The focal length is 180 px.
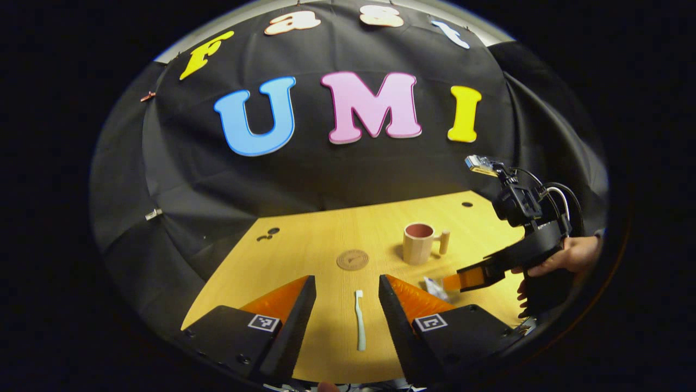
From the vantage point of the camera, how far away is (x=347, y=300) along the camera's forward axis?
0.331 metres

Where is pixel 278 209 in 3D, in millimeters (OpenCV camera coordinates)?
(-332, 57, 784)

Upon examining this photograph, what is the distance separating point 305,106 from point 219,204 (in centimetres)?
61.7

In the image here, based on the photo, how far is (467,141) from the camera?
2.043ft

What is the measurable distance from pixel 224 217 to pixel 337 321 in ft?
2.401

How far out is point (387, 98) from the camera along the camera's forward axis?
0.527 meters

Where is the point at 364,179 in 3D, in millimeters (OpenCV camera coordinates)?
(68, -94, 711)

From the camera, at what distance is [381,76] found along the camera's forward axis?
481 mm

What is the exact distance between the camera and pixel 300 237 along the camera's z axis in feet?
2.026

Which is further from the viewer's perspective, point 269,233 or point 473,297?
point 269,233

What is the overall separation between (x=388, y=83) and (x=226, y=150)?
697 mm

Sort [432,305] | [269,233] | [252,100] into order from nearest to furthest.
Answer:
[432,305], [252,100], [269,233]

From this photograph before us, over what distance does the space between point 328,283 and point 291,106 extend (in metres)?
0.638

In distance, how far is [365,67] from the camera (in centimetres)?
46.0

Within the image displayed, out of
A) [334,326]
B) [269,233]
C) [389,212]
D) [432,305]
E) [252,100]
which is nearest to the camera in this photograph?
[432,305]

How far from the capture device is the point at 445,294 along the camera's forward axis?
286 millimetres

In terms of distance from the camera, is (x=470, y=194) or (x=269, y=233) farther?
(x=470, y=194)

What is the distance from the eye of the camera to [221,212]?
2.205 ft

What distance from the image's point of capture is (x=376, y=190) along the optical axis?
74.2cm

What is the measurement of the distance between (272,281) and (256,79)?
0.771m

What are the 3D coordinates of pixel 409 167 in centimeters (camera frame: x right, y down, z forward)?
(26.0, -14.9, 68.5)

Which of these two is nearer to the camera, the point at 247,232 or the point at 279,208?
the point at 247,232

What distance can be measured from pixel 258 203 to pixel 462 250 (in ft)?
2.787
